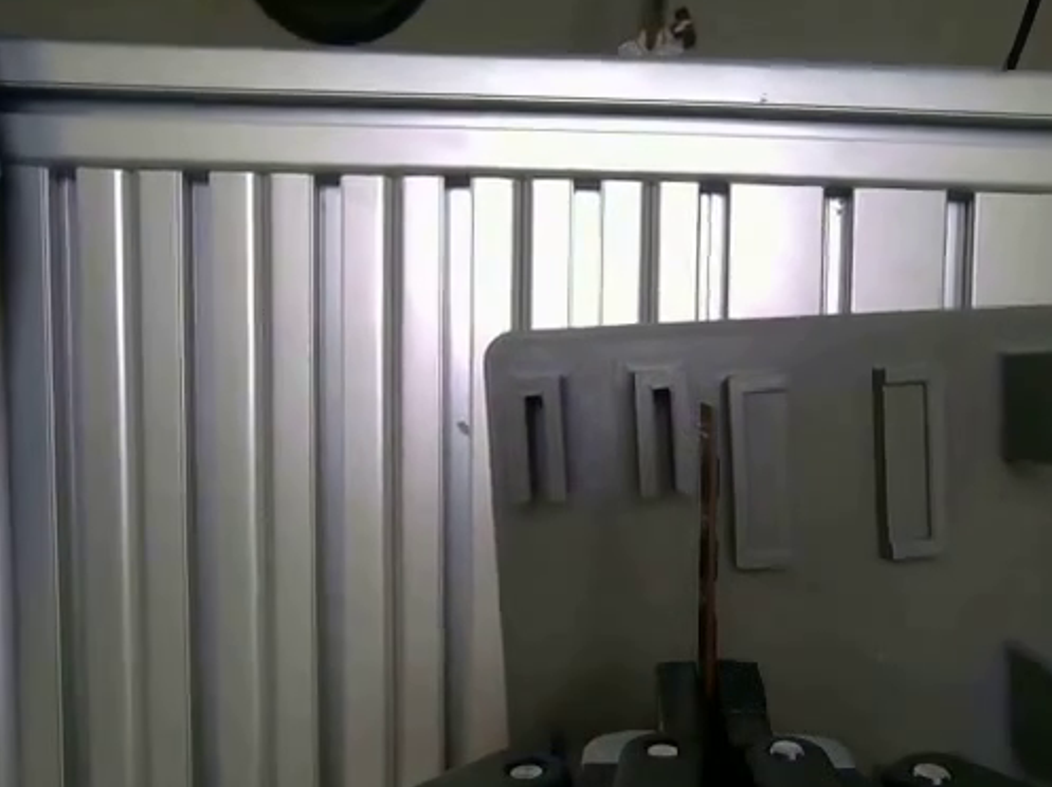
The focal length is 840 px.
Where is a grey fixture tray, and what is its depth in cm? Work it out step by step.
Position in the image: (934, 500)
Edges: (837, 318), (856, 756)
Apparent size = √((856 - 837)² + (756 - 318)²) = 438 px
Real size ≈ 13.8 cm
Distance from the camera = focal length · real size / apparent size = 840 · 13.8 / 438 = 26.5 cm
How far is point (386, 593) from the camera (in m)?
0.262
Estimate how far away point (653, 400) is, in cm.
23.5
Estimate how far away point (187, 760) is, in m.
0.261
